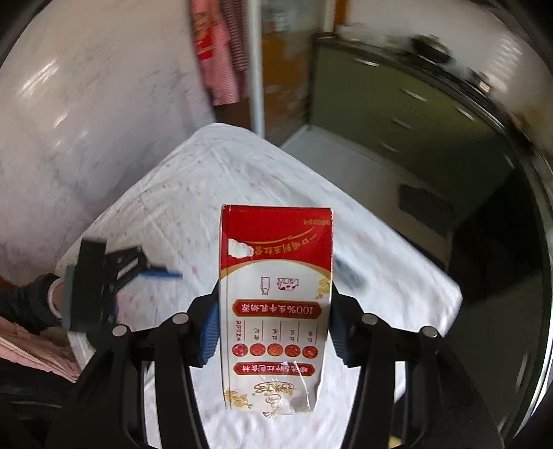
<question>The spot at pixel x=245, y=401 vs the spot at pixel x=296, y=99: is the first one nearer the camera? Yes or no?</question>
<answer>Yes.</answer>
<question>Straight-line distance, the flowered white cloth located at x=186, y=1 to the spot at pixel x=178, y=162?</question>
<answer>No flowered white cloth in view.</answer>
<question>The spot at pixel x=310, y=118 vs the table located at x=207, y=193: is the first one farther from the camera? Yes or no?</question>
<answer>Yes.</answer>
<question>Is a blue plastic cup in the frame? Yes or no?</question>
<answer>No.</answer>
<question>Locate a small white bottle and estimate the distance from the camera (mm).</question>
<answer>No small white bottle visible.</answer>
